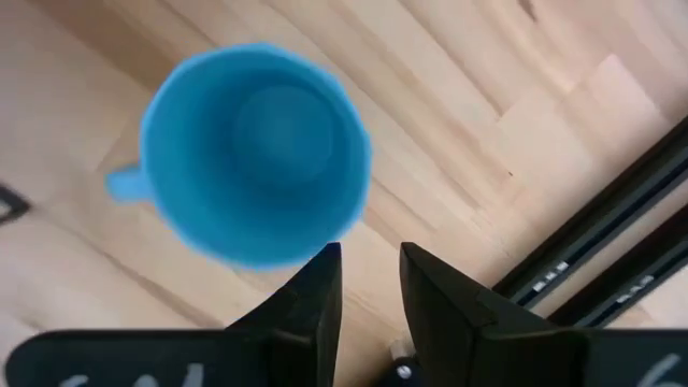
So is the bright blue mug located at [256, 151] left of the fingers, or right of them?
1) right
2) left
2)
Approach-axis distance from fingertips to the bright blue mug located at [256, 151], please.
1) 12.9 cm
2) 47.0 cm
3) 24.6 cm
1)
